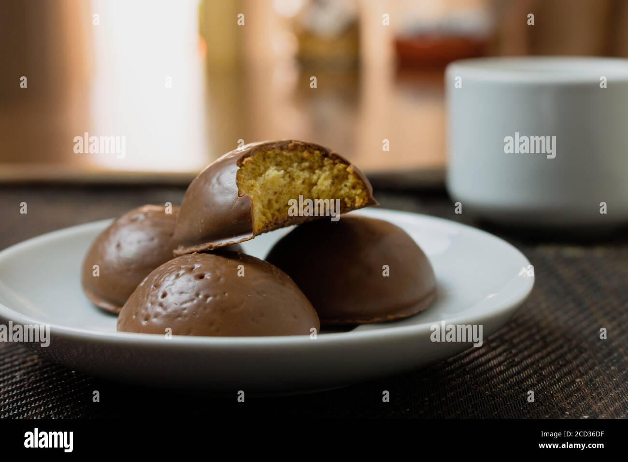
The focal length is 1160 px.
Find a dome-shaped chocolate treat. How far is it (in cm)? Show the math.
Position in the image: (265, 192)
Opposite edges: (178, 217), (355, 167)
Apparent span = sqrt((355 - 178)^2 + (217 - 167)^2) = 184 px
True span: about 5.3 cm
Depth = focal length * true span / apparent span = 1160 * 5.3 / 184 = 33.4 cm
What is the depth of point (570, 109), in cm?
44.7
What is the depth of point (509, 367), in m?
0.33
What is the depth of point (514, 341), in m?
0.35
